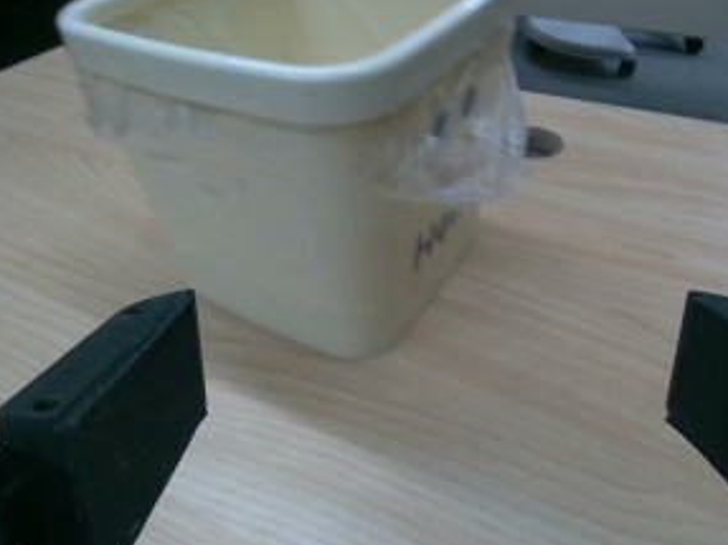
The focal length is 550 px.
the tub @ 295,166 camera range: 0.196 m.
the surface at 615,221 → the surface at 658,100 length: 1.594 m.
